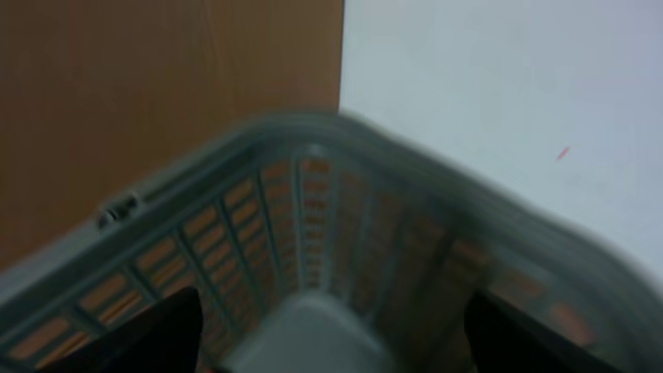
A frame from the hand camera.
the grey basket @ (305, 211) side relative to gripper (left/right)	Left
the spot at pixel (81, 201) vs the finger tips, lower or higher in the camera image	Higher
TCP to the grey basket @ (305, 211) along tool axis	227 millimetres
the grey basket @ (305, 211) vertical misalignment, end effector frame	102 millimetres down
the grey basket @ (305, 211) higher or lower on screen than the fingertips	Higher
